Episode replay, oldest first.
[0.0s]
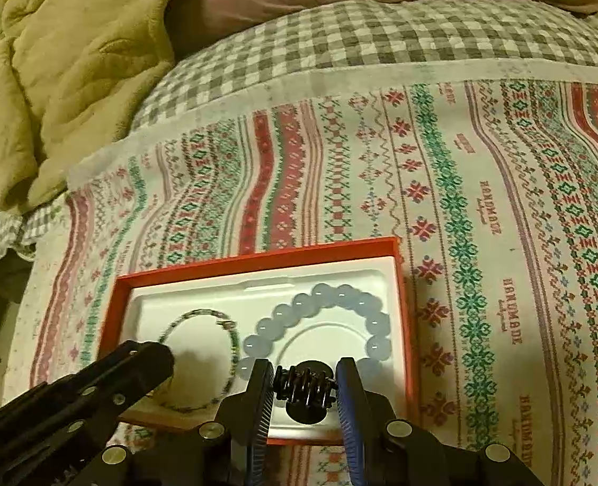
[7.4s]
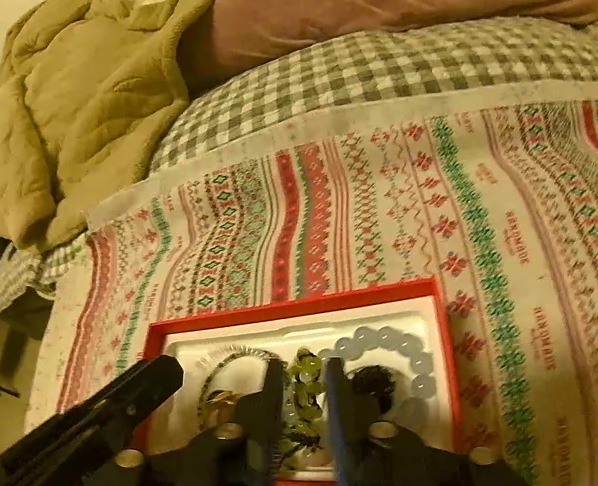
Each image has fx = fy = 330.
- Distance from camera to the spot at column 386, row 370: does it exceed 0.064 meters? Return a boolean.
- true
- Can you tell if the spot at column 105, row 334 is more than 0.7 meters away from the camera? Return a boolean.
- false
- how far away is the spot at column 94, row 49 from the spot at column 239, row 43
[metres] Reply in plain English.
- Somewhere around 0.383 meters.
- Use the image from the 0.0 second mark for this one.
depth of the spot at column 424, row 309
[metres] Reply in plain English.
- The spot at column 424, row 309 sits about 0.180 meters away.
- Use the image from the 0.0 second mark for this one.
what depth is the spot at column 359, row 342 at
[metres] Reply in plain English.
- It's roughly 0.145 meters from the lens.
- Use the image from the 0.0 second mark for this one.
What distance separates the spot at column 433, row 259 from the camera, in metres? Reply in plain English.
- 0.192 meters or so.
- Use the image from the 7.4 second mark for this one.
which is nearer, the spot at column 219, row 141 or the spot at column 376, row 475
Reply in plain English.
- The spot at column 376, row 475, by the look of it.
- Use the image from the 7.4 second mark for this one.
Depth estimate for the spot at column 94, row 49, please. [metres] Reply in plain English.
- I'd say 0.533 meters.
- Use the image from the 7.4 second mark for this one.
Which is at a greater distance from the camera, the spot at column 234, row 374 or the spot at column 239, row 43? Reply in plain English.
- The spot at column 239, row 43, it's more distant.
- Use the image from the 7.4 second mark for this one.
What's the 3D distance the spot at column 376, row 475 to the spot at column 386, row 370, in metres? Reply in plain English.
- Roughly 0.082 meters.
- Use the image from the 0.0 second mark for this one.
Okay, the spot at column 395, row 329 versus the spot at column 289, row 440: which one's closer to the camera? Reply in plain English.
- Pretty sure it's the spot at column 289, row 440.
